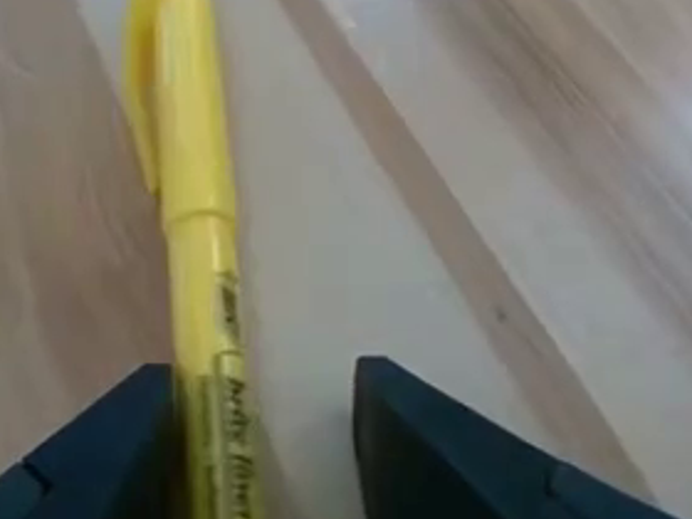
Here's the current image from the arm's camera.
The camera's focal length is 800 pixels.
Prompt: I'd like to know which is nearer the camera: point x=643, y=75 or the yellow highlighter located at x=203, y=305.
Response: Going with the yellow highlighter located at x=203, y=305.

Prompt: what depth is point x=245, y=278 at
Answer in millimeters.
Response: Point x=245, y=278 sits about 108 mm away.

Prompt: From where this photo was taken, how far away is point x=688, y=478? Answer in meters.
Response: 0.102 m from the camera.

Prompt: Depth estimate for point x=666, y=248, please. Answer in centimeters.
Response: Depth: 11.8 cm.

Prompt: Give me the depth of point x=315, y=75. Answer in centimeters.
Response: 12.7 cm from the camera.

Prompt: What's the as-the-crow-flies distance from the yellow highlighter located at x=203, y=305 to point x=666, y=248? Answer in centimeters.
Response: Best guess: 6.4 cm.

